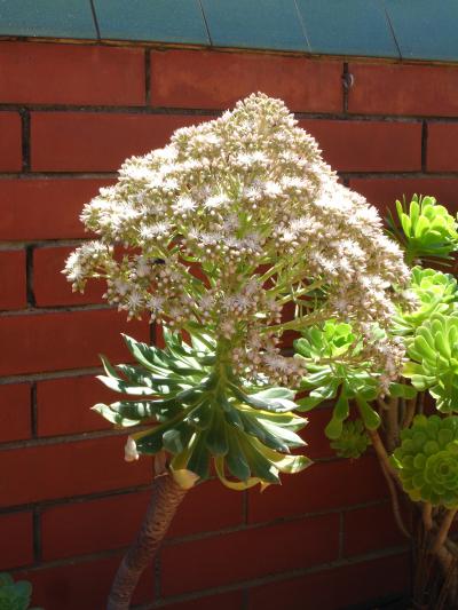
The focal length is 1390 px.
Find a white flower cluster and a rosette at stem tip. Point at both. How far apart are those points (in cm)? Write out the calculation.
White flower cluster: at (239, 238), depth ≈ 134.8 cm
Rosette at stem tip: at (203, 413), depth ≈ 141.7 cm
Offset across the image ≈ 17.9 cm
Depth offset = 141.7 - 134.8 = 6.9 cm
Straight-line distance = √(offset across the image² + depth offset²) = √(17.9² + 6.9²) = 19.2 cm
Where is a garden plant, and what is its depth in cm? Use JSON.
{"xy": [235, 305], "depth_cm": 132.4}
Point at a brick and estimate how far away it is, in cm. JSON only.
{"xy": [243, 80], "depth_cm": 177.0}
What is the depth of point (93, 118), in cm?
167.9
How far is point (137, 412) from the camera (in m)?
1.438
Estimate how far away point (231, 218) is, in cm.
133.1
